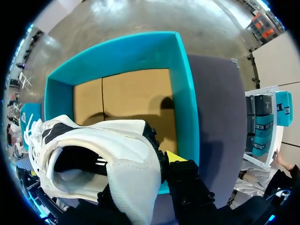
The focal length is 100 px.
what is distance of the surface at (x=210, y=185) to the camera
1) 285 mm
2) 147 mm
1) 285 mm
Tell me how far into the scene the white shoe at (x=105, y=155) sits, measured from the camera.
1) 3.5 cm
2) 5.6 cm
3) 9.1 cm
2) 5.6 cm
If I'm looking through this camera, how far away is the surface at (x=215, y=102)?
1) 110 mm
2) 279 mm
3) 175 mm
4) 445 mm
2) 279 mm
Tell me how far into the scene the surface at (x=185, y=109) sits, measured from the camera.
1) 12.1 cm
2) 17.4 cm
2) 17.4 cm
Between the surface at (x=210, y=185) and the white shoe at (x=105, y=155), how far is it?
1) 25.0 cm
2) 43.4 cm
2) 43.4 cm
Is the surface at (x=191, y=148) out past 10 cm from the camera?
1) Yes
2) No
1) Yes
